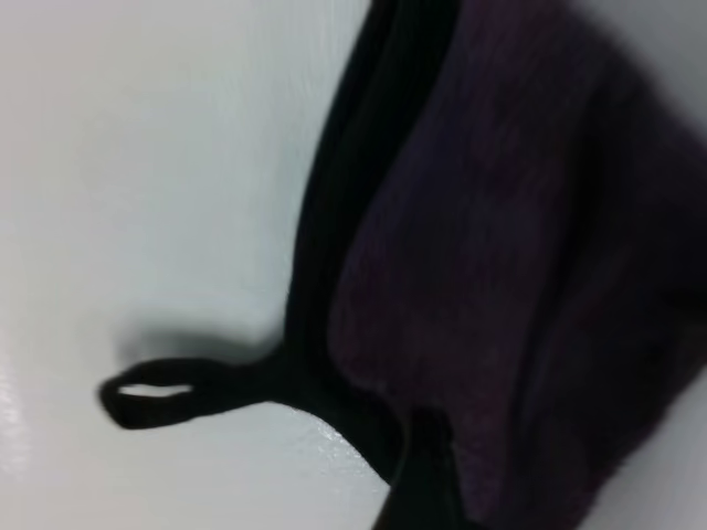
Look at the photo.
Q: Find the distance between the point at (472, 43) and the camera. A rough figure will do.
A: 6 in
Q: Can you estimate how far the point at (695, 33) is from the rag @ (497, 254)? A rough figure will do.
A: 3 in
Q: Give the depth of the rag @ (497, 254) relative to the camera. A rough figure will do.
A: 7 in
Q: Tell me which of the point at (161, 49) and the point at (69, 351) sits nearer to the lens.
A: the point at (161, 49)
